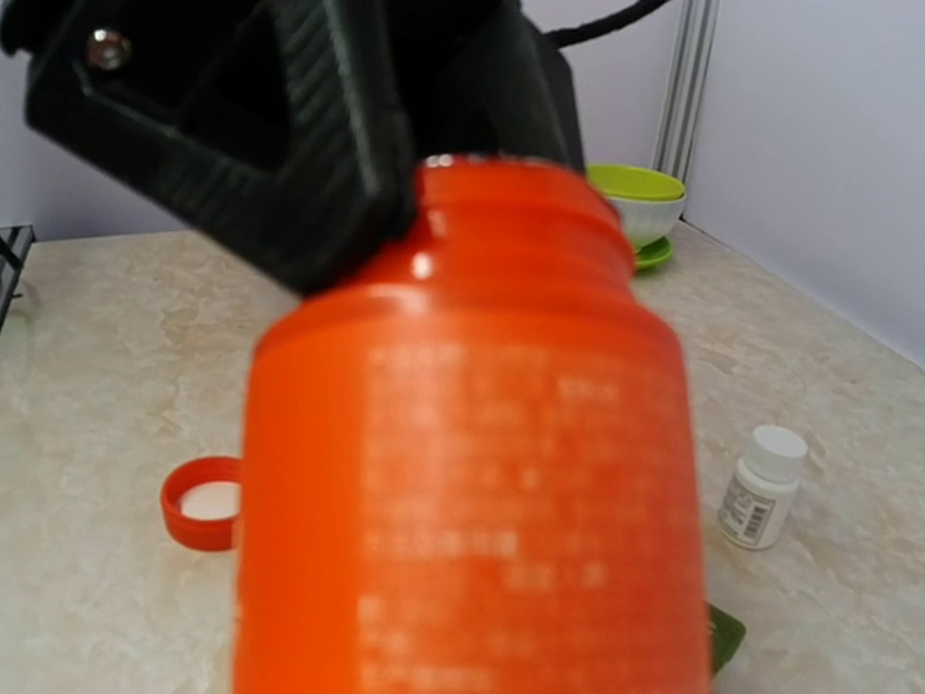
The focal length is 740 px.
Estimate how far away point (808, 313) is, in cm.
64.7
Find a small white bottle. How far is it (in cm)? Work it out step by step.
Position in the image: (766, 480)
Opposite edges: (733, 476), (793, 498)
Apparent size = √((793 − 733)² + (498 − 476)²) = 64 px
Real size ≈ 3.2 cm
Distance from the camera = focal length × real size ÷ apparent size = 740 × 3.2 ÷ 64 = 37.0 cm
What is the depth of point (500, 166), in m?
0.076
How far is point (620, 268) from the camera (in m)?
0.084
